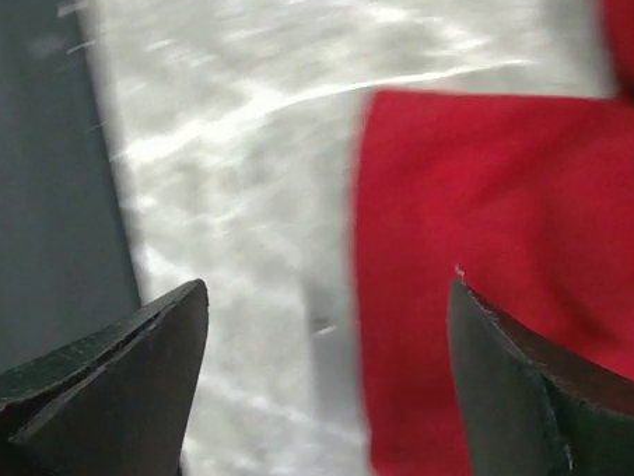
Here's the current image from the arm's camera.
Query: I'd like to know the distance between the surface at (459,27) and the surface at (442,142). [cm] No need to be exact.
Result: 4 centimetres
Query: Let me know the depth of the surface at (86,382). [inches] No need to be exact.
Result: 3 inches
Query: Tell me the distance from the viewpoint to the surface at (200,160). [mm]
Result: 204 millimetres
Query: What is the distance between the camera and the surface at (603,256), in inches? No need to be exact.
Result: 6 inches
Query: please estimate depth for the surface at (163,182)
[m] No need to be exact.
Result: 0.21 metres
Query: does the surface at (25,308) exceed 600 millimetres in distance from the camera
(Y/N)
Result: N
